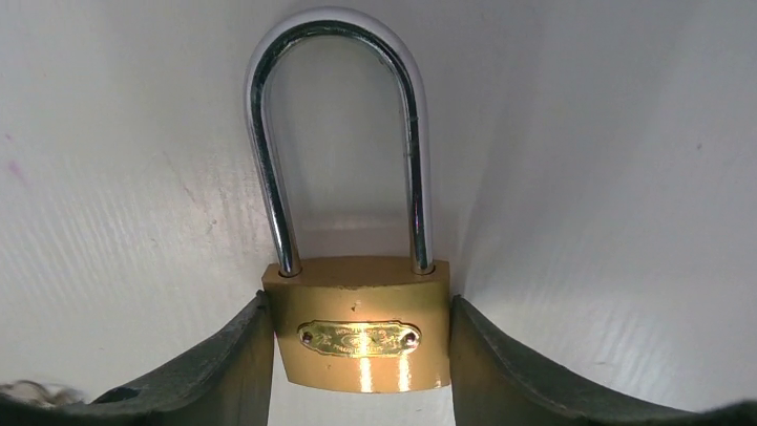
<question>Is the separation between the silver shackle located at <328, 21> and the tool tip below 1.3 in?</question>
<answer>no</answer>
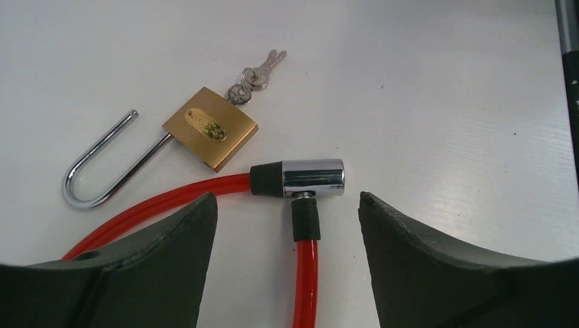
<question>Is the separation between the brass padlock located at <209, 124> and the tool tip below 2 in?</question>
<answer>no</answer>
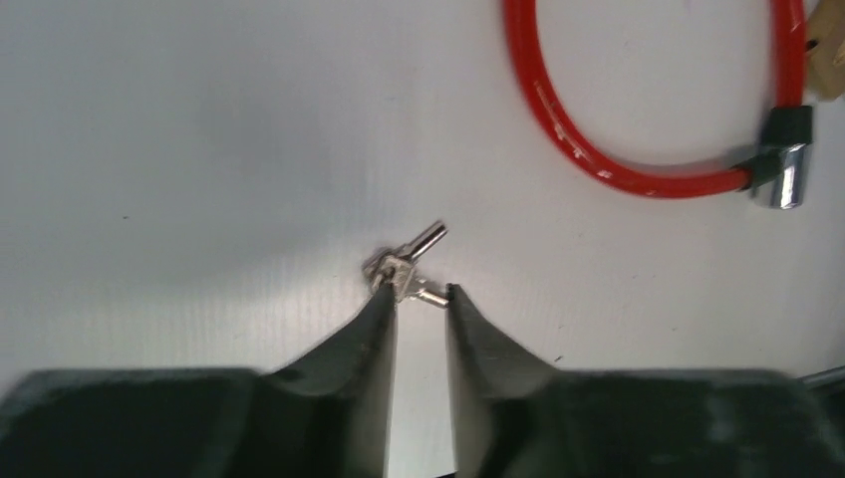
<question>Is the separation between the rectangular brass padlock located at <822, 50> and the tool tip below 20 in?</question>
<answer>yes</answer>
